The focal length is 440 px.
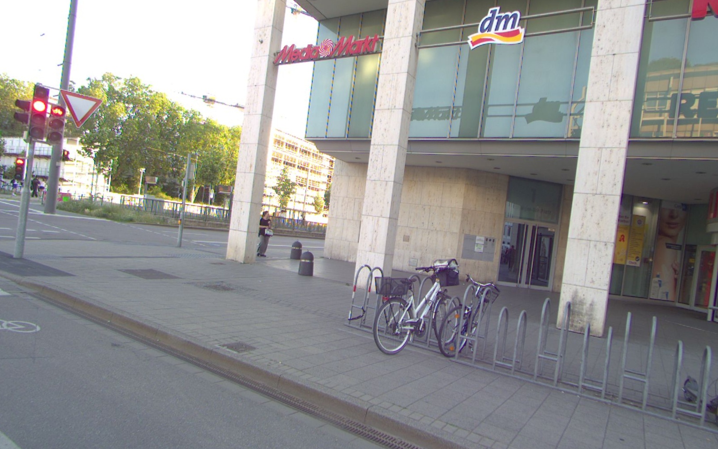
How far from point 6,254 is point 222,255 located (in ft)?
21.9

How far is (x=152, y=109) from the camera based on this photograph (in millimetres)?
78968

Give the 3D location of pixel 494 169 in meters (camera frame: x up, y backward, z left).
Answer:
(1.93, -16.01, -4.96)

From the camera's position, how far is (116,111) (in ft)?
234

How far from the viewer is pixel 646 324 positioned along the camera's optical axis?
1122 centimetres

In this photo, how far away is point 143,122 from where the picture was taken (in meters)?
77.7

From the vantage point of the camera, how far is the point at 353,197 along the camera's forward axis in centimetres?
1908

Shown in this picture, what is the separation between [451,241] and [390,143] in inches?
259

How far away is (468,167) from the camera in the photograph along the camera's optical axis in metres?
16.3

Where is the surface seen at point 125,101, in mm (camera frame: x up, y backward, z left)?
(20601, -78198, 40922)

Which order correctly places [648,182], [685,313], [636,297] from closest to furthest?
[648,182]
[685,313]
[636,297]

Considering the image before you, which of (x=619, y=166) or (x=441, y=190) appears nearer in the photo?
(x=619, y=166)

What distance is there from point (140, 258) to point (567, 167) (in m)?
13.2

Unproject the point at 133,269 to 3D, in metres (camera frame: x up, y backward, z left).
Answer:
(-1.02, -10.27, 5.24)

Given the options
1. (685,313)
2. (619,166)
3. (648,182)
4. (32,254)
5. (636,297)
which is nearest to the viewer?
(619,166)

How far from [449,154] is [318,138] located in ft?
17.3

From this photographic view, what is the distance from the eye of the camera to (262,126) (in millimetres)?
14206

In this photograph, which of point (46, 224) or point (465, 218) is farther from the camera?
point (46, 224)

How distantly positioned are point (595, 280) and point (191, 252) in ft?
41.0

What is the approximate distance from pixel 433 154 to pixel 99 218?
69.8 ft

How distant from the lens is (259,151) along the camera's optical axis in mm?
14201

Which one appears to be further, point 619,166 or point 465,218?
point 465,218

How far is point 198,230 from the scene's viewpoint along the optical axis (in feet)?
95.0
